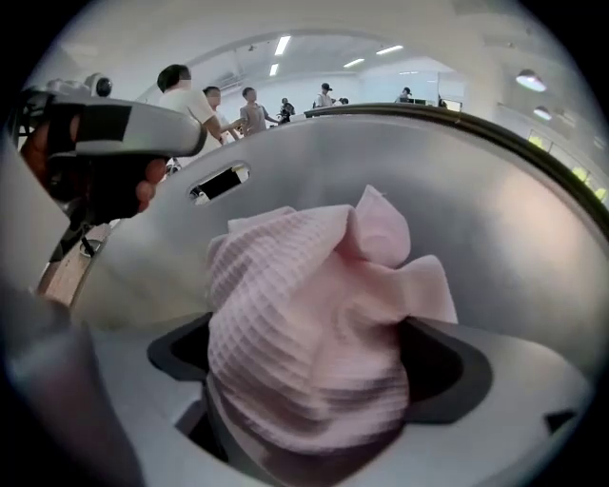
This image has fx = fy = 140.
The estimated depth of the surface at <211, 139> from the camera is 81 centimetres.
